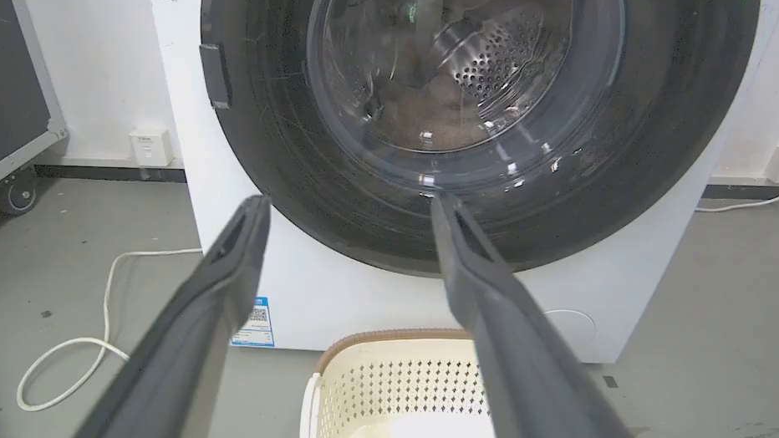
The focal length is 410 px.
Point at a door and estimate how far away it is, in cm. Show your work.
Position in the image: (684, 99)
Edge pixels: (207, 83), (739, 83)
Size in pixels = 739 - 207 = 532 px
Physical size: about 48.7 cm
Depth = focal length * physical size / size in pixels = 410 * 48.7 / 532 = 37.5 cm
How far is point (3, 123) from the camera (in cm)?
91.3
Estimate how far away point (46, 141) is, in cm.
104.7
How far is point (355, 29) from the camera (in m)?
0.43
